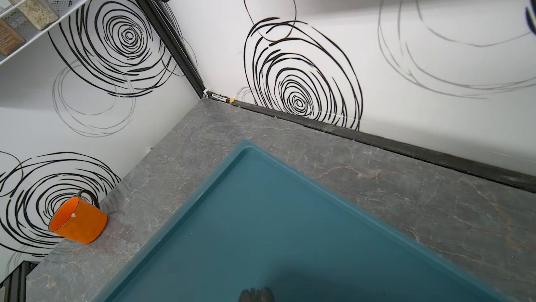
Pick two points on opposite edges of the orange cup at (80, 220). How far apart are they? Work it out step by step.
True size ~ 11.3 cm
Edges: (62, 204), (97, 236)
Apparent size = sqrt((97 - 62)**2 + (236 - 204)**2) = 47 px
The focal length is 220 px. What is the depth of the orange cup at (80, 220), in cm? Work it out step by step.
Distance = focal length * true size / apparent size = 220 * 11.3 / 47 = 52.9 cm
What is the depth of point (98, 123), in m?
0.649
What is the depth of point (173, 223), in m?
0.133
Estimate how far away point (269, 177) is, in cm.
12.9
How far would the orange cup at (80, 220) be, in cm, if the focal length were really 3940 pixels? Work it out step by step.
Distance = focal length * true size / apparent size = 3940 * 11.3 / 47 = 947.3 cm
